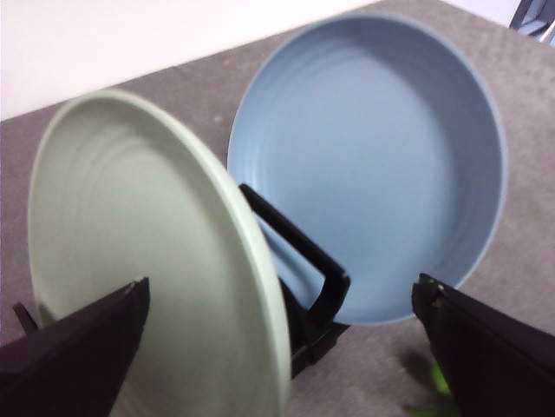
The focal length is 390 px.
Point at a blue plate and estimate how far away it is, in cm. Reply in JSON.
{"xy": [367, 132], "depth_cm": 27.5}
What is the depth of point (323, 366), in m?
0.281
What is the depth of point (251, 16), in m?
0.591
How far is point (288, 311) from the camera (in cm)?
28.5
